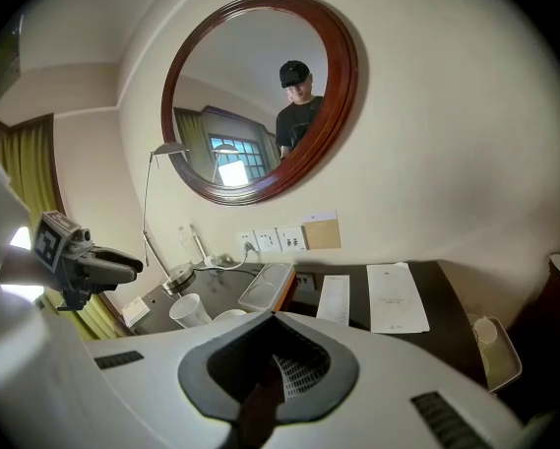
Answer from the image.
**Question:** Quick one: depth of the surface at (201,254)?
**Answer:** 74.7 cm

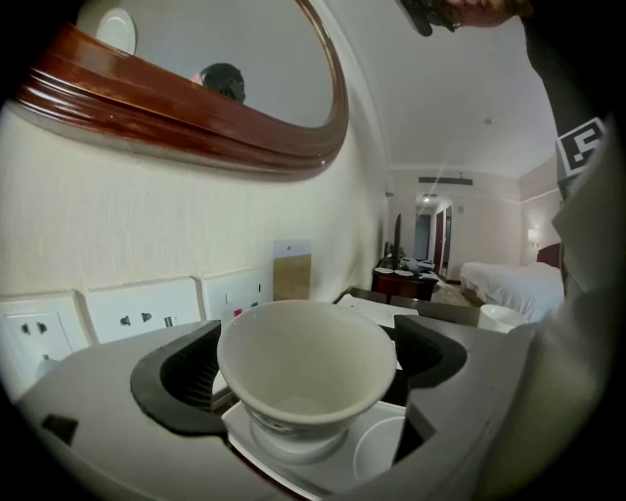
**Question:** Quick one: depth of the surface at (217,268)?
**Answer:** 12.9 cm

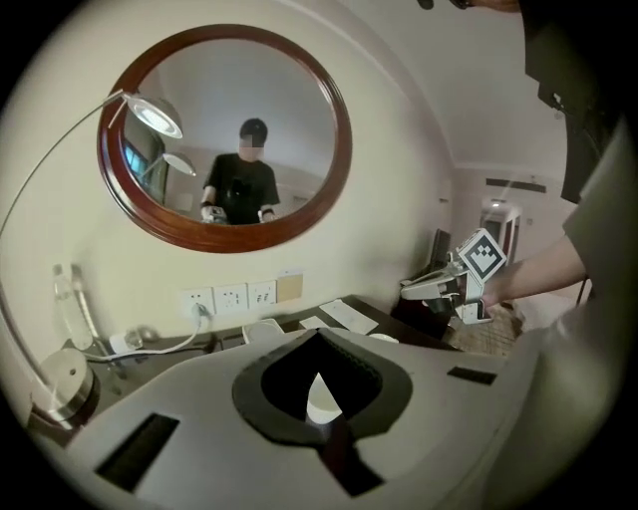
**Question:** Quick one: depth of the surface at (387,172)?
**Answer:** 73.6 cm

